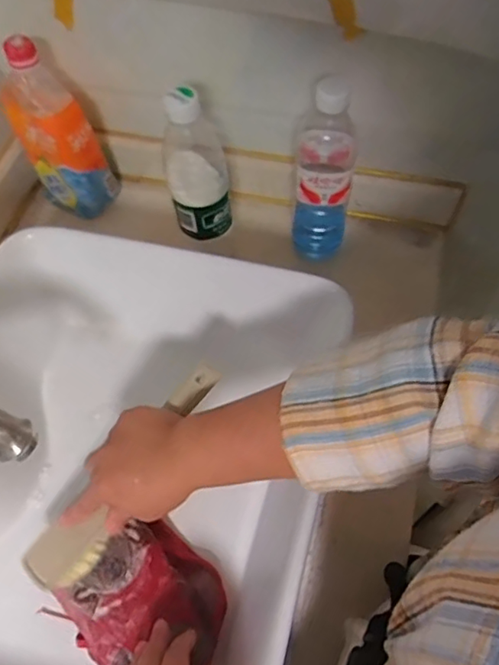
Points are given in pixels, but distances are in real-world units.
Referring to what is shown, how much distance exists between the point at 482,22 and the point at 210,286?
333 mm

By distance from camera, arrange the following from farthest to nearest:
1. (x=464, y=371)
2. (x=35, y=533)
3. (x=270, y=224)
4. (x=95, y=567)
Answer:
(x=270, y=224)
(x=35, y=533)
(x=95, y=567)
(x=464, y=371)

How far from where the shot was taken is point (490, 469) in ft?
0.96

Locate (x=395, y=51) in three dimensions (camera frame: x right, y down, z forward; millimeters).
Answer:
(139, -266, 523)

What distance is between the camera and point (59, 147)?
0.63 metres

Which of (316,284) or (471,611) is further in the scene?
(316,284)

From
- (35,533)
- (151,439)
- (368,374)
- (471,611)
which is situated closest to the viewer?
(471,611)

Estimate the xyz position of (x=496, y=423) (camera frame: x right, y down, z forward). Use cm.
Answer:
(12.7, 4.7, 27.3)

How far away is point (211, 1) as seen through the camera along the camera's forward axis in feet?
1.78

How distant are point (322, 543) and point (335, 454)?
0.22 meters

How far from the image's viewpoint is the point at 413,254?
0.71m

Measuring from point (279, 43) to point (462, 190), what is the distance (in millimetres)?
275

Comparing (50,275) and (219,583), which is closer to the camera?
(219,583)

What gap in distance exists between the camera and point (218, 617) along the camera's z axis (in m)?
0.45

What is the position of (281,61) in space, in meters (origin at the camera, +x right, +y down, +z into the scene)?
(0.034, -0.282, 0.581)

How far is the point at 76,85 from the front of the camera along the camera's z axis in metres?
0.69

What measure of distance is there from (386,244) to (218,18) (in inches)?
12.73

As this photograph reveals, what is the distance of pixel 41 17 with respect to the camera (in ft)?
2.05

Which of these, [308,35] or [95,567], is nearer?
[95,567]

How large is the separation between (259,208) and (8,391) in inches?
15.05

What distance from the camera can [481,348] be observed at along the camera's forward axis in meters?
0.29

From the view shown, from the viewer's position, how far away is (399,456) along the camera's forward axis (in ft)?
1.06

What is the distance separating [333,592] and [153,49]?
58.8cm
